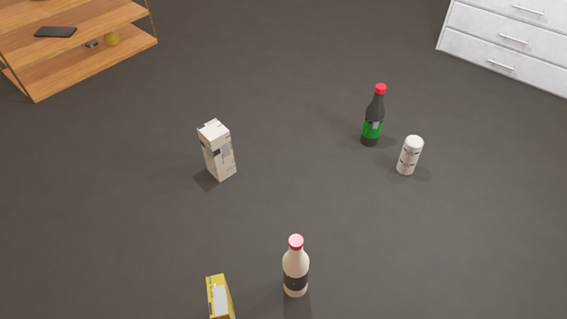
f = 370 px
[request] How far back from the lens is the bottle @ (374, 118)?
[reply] 114.8 centimetres
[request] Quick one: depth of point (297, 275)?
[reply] 81.8 centimetres
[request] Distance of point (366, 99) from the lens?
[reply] 141.4 centimetres
